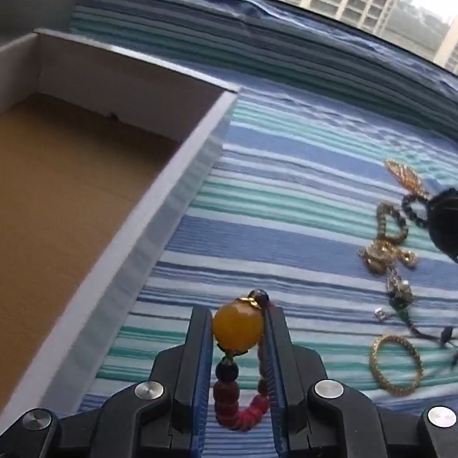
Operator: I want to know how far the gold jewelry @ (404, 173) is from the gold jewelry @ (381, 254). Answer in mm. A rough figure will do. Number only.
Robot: 237
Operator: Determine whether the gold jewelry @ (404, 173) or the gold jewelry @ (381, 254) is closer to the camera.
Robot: gold jewelry @ (381, 254)
